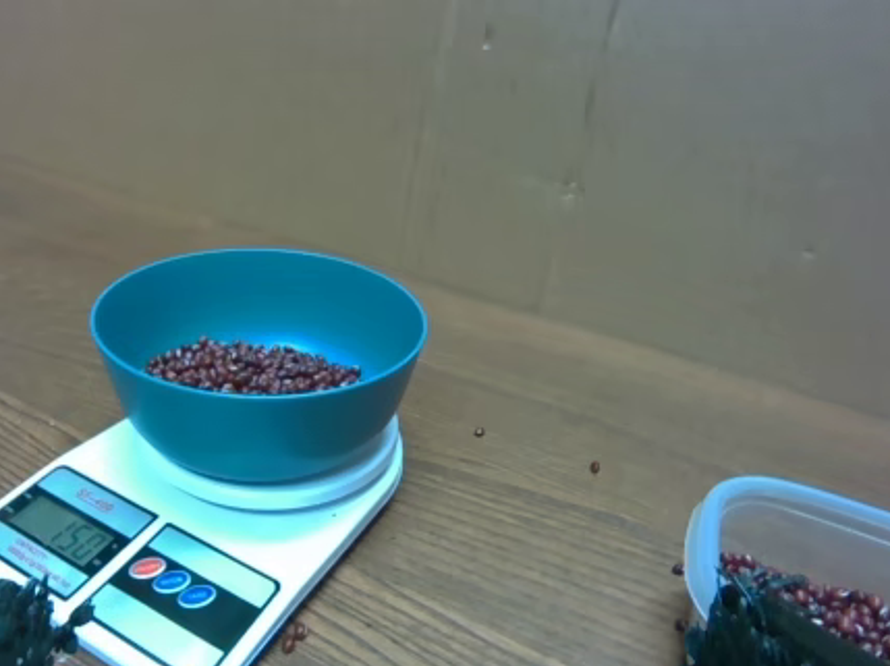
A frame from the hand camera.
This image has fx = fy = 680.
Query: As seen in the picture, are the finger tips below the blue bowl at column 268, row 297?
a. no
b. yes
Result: b. yes
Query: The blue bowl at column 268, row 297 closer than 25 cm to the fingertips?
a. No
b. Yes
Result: a. No
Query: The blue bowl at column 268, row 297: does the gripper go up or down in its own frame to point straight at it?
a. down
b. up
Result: a. down
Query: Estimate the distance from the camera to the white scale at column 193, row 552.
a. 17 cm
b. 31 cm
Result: b. 31 cm
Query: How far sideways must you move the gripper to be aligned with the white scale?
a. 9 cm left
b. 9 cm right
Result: a. 9 cm left
